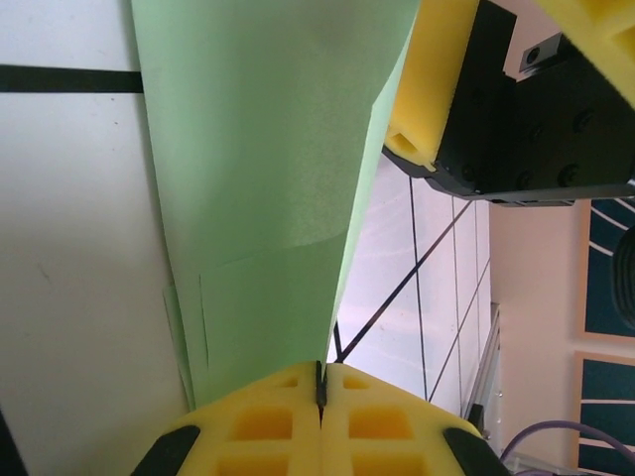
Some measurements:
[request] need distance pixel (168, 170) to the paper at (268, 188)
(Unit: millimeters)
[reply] About 21 millimetres.
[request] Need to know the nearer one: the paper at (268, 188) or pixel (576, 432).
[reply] The paper at (268, 188).
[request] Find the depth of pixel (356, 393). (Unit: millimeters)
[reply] About 75 millimetres.
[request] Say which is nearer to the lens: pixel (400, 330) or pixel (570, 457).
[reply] Pixel (400, 330).
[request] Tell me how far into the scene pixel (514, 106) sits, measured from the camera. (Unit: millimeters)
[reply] About 131 millimetres.
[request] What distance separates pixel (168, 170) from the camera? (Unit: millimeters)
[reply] About 79 millimetres.
